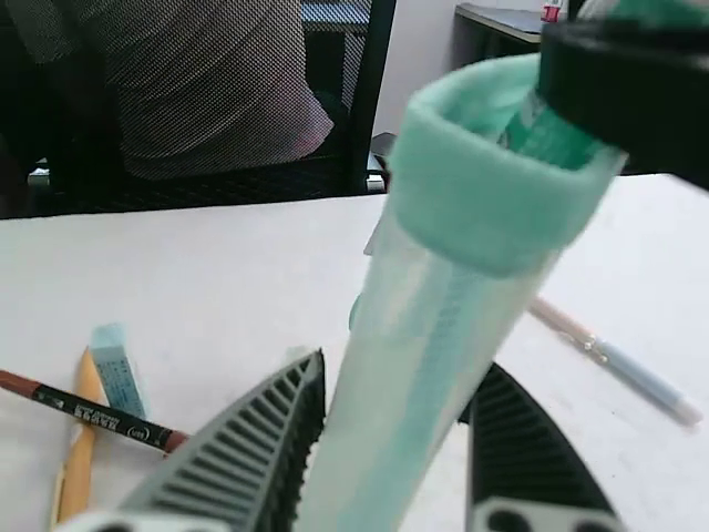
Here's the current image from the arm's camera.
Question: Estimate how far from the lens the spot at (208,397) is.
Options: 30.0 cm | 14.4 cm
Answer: 30.0 cm

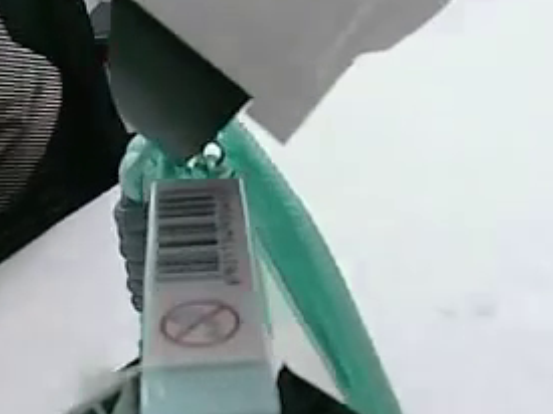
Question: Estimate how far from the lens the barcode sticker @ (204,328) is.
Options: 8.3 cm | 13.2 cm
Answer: 13.2 cm

